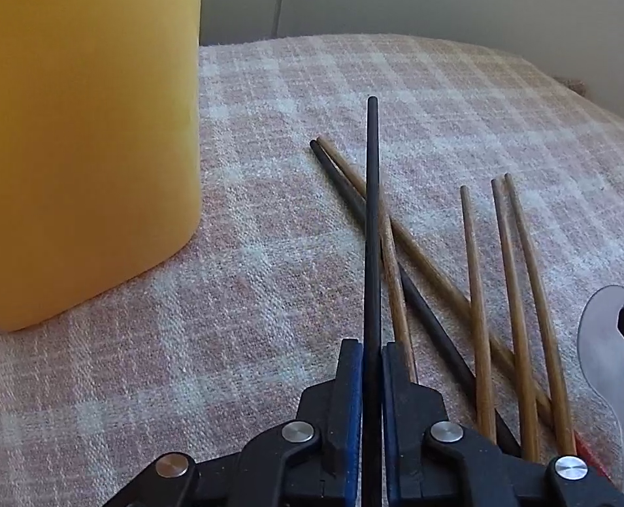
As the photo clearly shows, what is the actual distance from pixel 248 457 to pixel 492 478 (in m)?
0.05

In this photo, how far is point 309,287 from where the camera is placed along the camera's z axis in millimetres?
160

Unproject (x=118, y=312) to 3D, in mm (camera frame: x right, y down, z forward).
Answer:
(-77, 23, 145)

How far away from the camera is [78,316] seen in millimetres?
142

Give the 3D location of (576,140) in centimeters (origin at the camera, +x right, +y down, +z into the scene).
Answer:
(19.3, -8.5, 24.3)

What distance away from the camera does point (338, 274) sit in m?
0.17

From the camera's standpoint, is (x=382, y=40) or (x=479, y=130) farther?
(x=382, y=40)

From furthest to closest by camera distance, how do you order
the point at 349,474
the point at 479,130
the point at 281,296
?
the point at 479,130 → the point at 281,296 → the point at 349,474

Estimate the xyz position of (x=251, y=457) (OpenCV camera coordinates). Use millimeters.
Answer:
(-13, 40, 72)

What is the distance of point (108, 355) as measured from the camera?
0.443 ft

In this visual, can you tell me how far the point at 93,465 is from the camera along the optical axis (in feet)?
0.37

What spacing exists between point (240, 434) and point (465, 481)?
8.6 centimetres

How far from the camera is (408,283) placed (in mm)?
162

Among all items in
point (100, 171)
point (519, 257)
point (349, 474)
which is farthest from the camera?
point (519, 257)

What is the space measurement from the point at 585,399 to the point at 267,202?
0.556ft

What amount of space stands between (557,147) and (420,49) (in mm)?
131

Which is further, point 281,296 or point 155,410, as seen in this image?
point 281,296

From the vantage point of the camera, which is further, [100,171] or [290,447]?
[100,171]

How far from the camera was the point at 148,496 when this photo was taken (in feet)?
0.20

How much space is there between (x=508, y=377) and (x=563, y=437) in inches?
1.39

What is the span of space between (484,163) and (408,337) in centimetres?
12.5

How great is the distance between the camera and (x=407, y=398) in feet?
0.29

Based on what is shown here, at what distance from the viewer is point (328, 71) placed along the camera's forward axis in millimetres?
247
